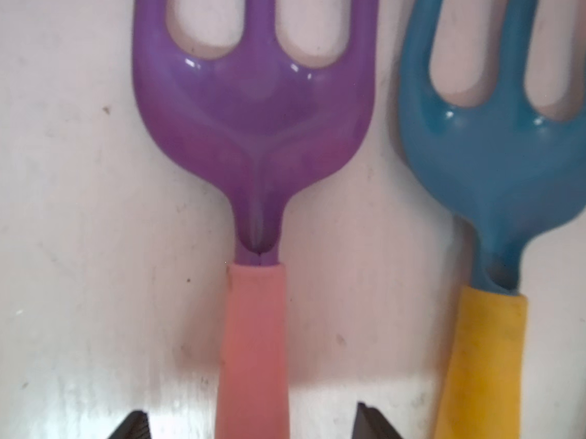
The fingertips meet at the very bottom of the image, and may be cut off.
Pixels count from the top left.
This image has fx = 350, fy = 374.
How far in front of the end effector tip, along its axis, is the dark blue rake near (496, 152)? 0.048m
how much do we translate the arm in the plane perpendicular to the gripper's axis to target the dark blue rake near (496, 152) right: 0.076m, then up: 0.059m
How far must the end effector travel sideways and vertically to aim directly at the pink handle near (254, 376)? left: 0.002m, then up: 0.015m
What's the z-distance of the pink handle near (254, 376) from the camera? 0.091m
